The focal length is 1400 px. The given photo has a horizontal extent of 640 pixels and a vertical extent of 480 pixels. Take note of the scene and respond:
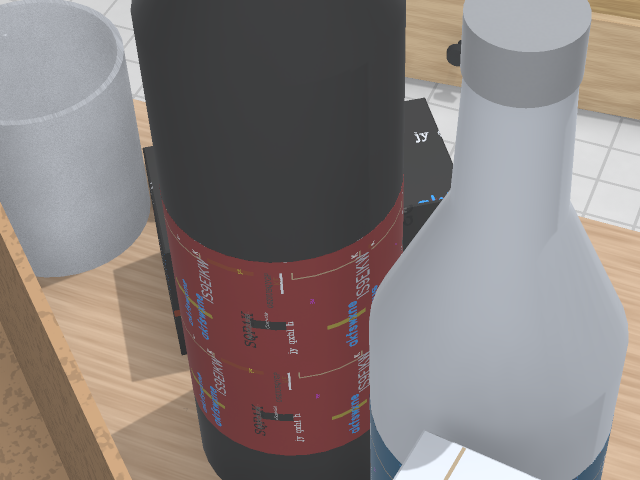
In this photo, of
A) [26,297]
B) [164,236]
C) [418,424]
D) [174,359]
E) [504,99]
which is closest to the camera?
[504,99]

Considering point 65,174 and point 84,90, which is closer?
point 65,174

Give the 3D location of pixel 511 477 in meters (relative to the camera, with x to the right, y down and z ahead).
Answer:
(0.051, 0.063, 0.373)

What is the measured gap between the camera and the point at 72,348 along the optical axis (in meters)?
0.650

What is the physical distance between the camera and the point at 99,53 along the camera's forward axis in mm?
676

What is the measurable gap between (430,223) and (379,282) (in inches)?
4.80

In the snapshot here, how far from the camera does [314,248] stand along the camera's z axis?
18.51 inches

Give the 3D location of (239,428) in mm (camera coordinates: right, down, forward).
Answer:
(-32, 75, 553)

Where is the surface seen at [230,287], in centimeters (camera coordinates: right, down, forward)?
(-3.1, 1.7, 48.8)

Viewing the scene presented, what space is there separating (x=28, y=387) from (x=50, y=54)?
0.553 ft

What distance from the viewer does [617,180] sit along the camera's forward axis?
1.568m

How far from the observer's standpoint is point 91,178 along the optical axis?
0.644 meters

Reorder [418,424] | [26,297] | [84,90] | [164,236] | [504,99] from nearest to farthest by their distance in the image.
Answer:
[504,99] < [418,424] < [26,297] < [164,236] < [84,90]

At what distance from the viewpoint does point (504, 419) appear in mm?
385

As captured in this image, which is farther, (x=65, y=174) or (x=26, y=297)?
(x=65, y=174)

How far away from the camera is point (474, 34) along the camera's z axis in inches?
12.71

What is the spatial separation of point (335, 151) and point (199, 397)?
0.539 ft

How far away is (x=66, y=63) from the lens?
2.272 ft

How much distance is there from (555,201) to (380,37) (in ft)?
0.317

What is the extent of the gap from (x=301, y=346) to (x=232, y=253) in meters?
0.053

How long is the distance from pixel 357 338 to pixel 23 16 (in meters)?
0.263

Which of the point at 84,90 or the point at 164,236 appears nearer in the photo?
the point at 164,236

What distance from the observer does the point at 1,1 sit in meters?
1.831
